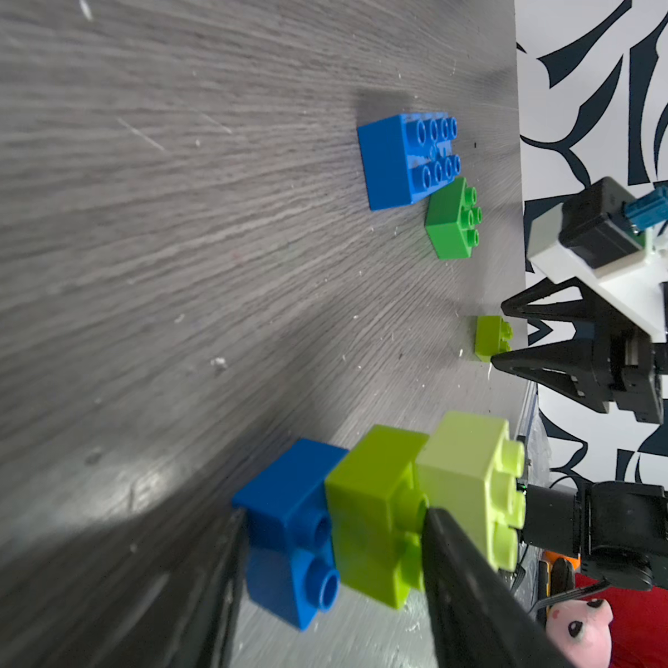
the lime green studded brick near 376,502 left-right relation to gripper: Right.
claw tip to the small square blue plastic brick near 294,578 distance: 19 mm.
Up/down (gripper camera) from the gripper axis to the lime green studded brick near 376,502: Up.
